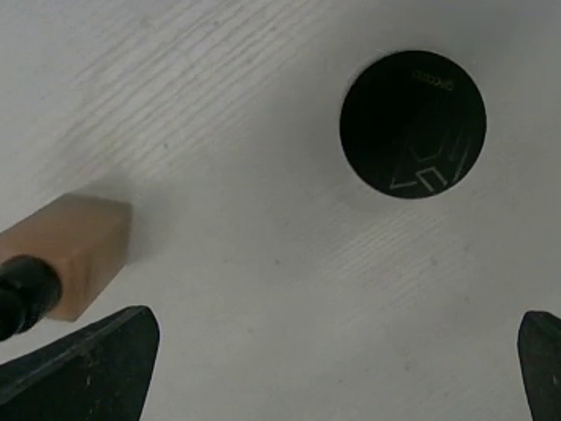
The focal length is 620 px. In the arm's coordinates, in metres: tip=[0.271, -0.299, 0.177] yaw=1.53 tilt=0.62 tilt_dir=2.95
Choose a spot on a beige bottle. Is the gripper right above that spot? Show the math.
Beige bottle: at (62, 255)
Where the gripper would land: (315, 204)
Offset right in the picture: about -0.094 m
Offset up in the picture: about -0.005 m
Picture right, in the arm's axes = (cos(yaw), sin(yaw)) = (cos(1.53), sin(1.53)) = (0.041, 0.999)
Picture up, in the arm's axes = (-sin(yaw), cos(yaw)) = (-0.999, 0.041)
Move = offset right * picture right + offset up * picture up = -0.094 * (0.041, 0.999) + (-0.005) * (-0.999, 0.041) = (0.001, -0.094) m
Goal = tip + move = (0.271, -0.299) + (0.001, -0.094) = (0.272, -0.393) m
Length of the move = sqrt(0.001^2 + (-0.094)^2) = 0.094 m
Lined up (within 0.02 m)? 0.094 >= 0.02, so no
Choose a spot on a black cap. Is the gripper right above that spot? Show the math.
Black cap: at (21, 292)
Where the gripper would land: (315, 204)
Offset right in the picture: about -0.101 m
Offset up in the picture: about -0.011 m
Picture right, in the arm's axes = (cos(yaw), sin(yaw)) = (cos(1.53), sin(1.53)) = (0.041, 0.999)
Picture up, in the arm's axes = (-sin(yaw), cos(yaw)) = (-0.999, 0.041)
Move = offset right * picture right + offset up * picture up = -0.101 * (0.041, 0.999) + (-0.011) * (-0.999, 0.041) = (0.007, -0.101) m
Goal = tip + move = (0.271, -0.299) + (0.007, -0.101) = (0.278, -0.400) m
Length of the move = sqrt(0.007^2 + (-0.101)^2) = 0.101 m
Lined up (within 0.02 m)? 0.101 >= 0.02, so no
